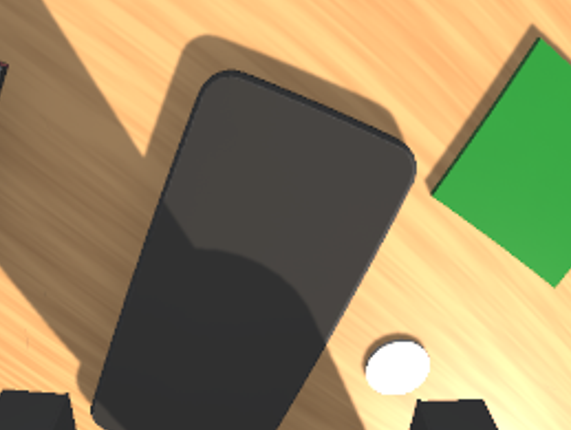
From the lens, the tile near 545,166 is about 17.2 cm away.
The distance from the camera to the phone near 245,270 is 17.6 cm.
Between the spot at 256,371 and the spot at 261,162, the object deeper in the scene is the spot at 256,371.
The distance from the phone near 245,270 to the tile near 545,166 is 10.7 cm.
From where the picture was taken, the coin near 397,367 is about 19.8 cm away.
From the viewpoint of this photo, the spot at 73,342 is 19.3 cm away.
The range from the camera to the spot at 80,29 is 15.5 cm.
From the viewpoint of this photo, the spot at 153,270 is 17.5 cm away.
